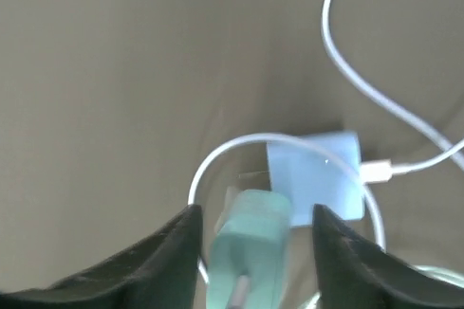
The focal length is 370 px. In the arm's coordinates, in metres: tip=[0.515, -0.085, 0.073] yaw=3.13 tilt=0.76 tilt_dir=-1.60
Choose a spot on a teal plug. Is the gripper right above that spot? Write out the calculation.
Teal plug: at (250, 244)
Spot straight below the gripper: (257, 212)
Error right in the picture ≈ -0.003 m
Error up in the picture ≈ -0.007 m
Picture right, in the arm's axes = (cos(yaw), sin(yaw)) = (cos(3.13), sin(3.13)) = (-1.000, 0.012)
Picture up, in the arm's axes = (-sin(yaw), cos(yaw)) = (-0.012, -1.000)
Move = error right · picture right + error up · picture up = -0.003 · (-1.000, 0.012) + (-0.007) · (-0.012, -1.000) = (0.003, 0.007) m
Target = tip + move = (0.515, -0.085) + (0.003, 0.007) = (0.518, -0.078) m
Distance to move = √(0.003² + 0.007²) = 0.008 m
Lined up (within 0.02 m)? 0.008 < 0.02, so yes
